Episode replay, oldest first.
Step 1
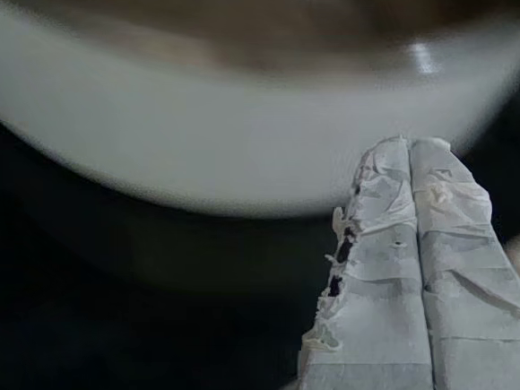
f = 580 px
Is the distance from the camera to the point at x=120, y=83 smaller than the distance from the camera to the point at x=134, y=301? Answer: Yep.
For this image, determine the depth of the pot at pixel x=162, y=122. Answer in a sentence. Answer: Looking through the camera, the pot at pixel x=162, y=122 is about 20.6 centimetres away.
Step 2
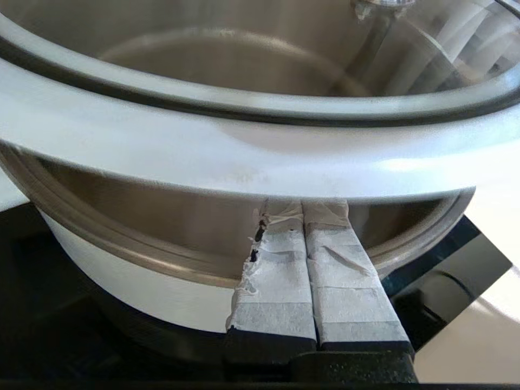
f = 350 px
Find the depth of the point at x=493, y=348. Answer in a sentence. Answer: The camera sees the point at x=493, y=348 at a depth of 29.8 centimetres.
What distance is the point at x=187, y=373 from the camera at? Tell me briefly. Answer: The scene depth at the point at x=187, y=373 is 23.3 centimetres.
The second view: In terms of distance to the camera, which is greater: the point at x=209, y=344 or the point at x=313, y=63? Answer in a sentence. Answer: Measured from the camera, the farther of the point at x=209, y=344 and the point at x=313, y=63 is the point at x=313, y=63.
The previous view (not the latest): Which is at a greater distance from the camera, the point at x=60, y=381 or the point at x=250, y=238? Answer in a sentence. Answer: When the point at x=60, y=381 and the point at x=250, y=238 are compared by camera distance, the farther is the point at x=250, y=238.
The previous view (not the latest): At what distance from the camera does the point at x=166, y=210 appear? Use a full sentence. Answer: The distance from the camera to the point at x=166, y=210 comes out to 29.2 centimetres.
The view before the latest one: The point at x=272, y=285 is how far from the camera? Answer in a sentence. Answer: Looking through the camera, the point at x=272, y=285 is about 27.8 centimetres away.
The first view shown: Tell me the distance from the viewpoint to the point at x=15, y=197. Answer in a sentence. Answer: The distance between the lens and the point at x=15, y=197 is 29.3 centimetres.
